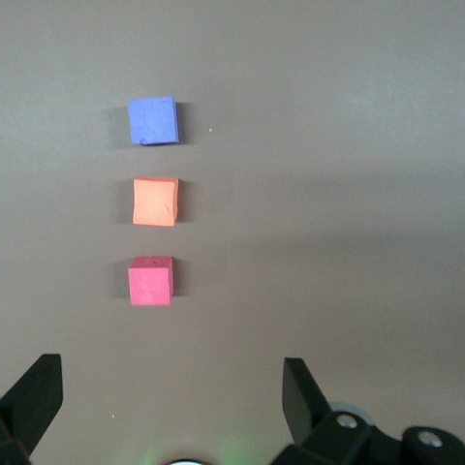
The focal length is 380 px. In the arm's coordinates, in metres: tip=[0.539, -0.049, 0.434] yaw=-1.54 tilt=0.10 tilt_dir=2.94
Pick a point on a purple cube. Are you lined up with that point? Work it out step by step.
Purple cube: pixel (153, 125)
Where the gripper would land: (196, 223)
Gap right in the picture ≈ -0.054 m
Gap up in the picture ≈ 0.145 m
Picture right, in the arm's axes = (cos(yaw), sin(yaw)) = (cos(-1.54), sin(-1.54)) = (0.031, -1.000)
Picture up, in the arm's axes = (-sin(yaw), cos(yaw)) = (1.000, 0.031)
Move = gap right × picture right + gap up × picture up = -0.054 × (0.031, -1.000) + 0.145 × (1.000, 0.031) = (0.143, 0.058) m
New position = tip + move = (0.539, -0.049) + (0.143, 0.058) = (0.682, 0.009) m
Distance to move = √(0.143² + 0.058²) = 0.154 m
Lined up (within 0.02 m)? 0.154 ≥ 0.02, so no
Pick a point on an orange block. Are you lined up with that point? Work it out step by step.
Orange block: pixel (156, 194)
Where the gripper would land: (196, 223)
Gap right in the picture ≈ -0.056 m
Gap up in the picture ≈ 0.051 m
Picture right, in the arm's axes = (cos(yaw), sin(yaw)) = (cos(-1.54), sin(-1.54)) = (0.031, -1.000)
Picture up, in the arm's axes = (-sin(yaw), cos(yaw)) = (1.000, 0.031)
Move = gap right × picture right + gap up × picture up = -0.056 × (0.031, -1.000) + 0.051 × (1.000, 0.031) = (0.049, 0.058) m
New position = tip + move = (0.539, -0.049) + (0.049, 0.058) = (0.588, 0.009) m
Distance to move = √(0.049² + 0.058²) = 0.076 m
Lined up (within 0.02 m)? 0.076 ≥ 0.02, so no
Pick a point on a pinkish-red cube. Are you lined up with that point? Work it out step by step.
Pinkish-red cube: pixel (149, 271)
Where the gripper would land: (196, 223)
Gap right in the picture ≈ -0.069 m
Gap up in the picture ≈ -0.061 m
Picture right, in the arm's axes = (cos(yaw), sin(yaw)) = (cos(-1.54), sin(-1.54)) = (0.031, -1.000)
Picture up, in the arm's axes = (-sin(yaw), cos(yaw)) = (1.000, 0.031)
Move = gap right × picture right + gap up × picture up = -0.069 × (0.031, -1.000) + (-0.061) × (1.000, 0.031) = (-0.063, 0.067) m
New position = tip + move = (0.539, -0.049) + (-0.063, 0.067) = (0.476, 0.018) m
Distance to move = √((-0.063)² + 0.067²) = 0.092 m
Lined up (within 0.02 m)? 0.092 ≥ 0.02, so no
